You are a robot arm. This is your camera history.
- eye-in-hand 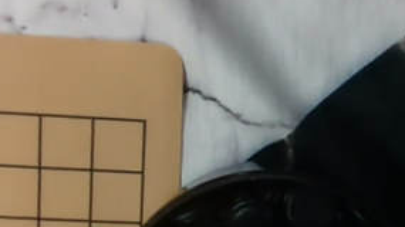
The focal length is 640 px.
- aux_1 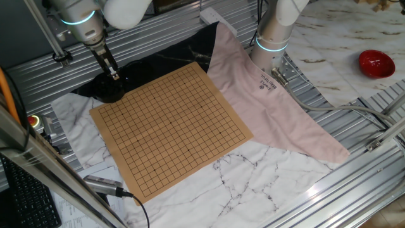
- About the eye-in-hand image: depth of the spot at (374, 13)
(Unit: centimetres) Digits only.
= 28.0
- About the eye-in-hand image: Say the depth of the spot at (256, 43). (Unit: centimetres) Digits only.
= 28.5
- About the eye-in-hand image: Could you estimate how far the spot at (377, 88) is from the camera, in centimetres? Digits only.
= 28.1
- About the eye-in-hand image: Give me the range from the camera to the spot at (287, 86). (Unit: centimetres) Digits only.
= 28.5
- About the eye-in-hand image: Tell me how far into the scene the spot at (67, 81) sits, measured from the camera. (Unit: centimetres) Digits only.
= 29.4
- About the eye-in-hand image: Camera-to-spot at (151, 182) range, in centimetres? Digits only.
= 29.5
